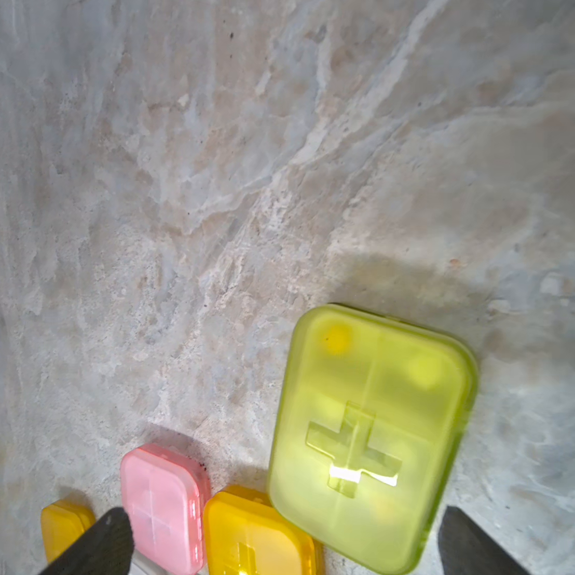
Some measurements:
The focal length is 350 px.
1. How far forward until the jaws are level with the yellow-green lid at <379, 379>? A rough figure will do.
0.05 meters
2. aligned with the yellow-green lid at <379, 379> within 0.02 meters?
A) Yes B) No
B
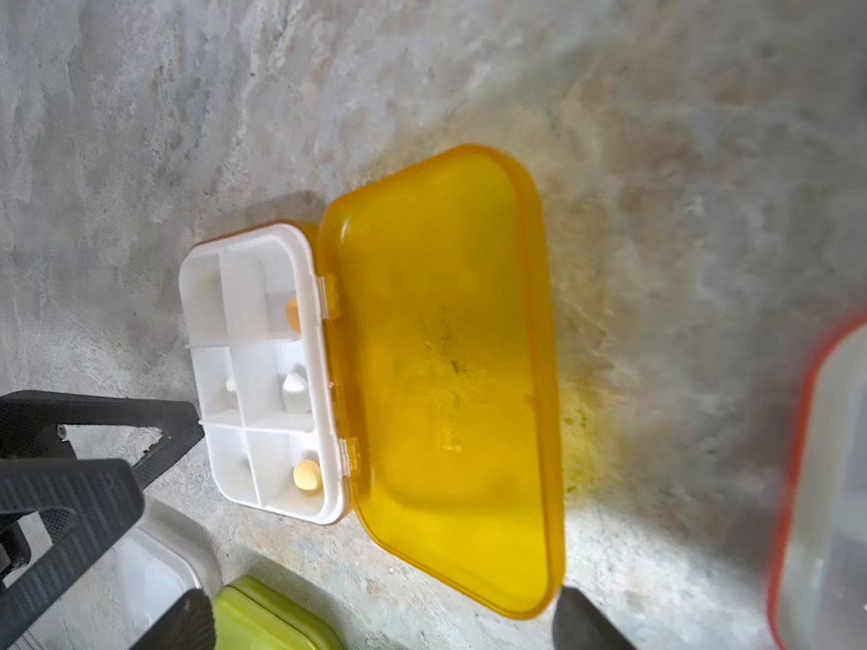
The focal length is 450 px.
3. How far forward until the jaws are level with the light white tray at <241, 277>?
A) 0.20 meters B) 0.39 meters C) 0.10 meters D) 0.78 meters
C
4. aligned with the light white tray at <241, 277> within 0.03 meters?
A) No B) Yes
A
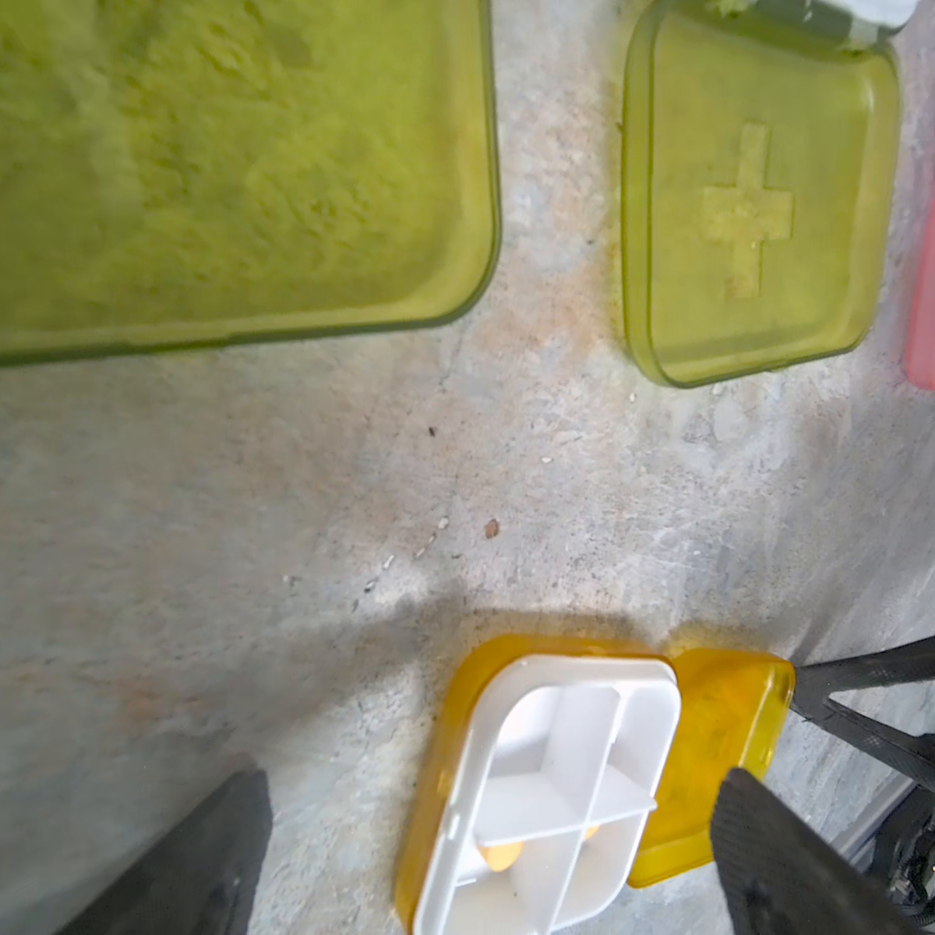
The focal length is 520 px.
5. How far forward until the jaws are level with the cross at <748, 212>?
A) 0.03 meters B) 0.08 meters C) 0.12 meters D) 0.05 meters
B
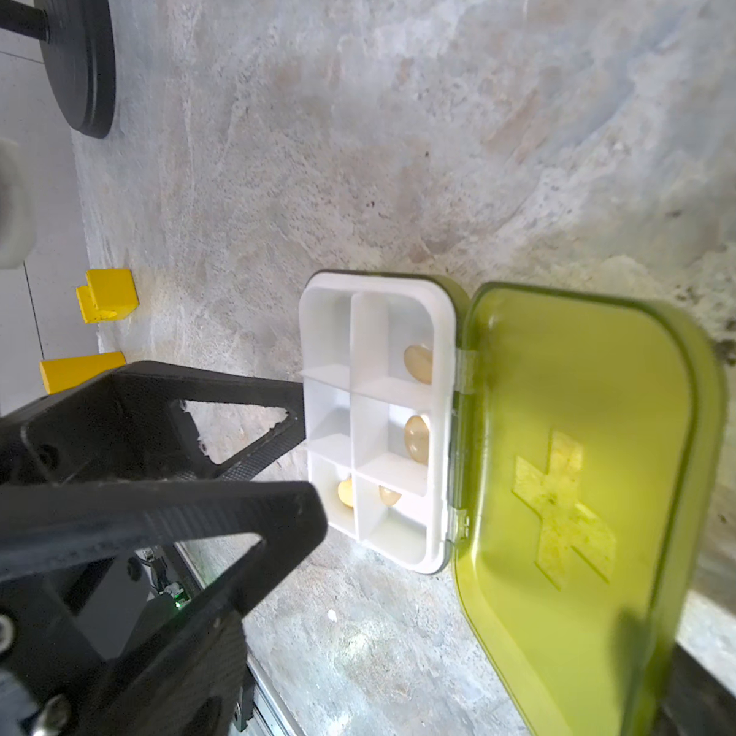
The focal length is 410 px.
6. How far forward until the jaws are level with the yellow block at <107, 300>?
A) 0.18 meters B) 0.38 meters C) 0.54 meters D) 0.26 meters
D
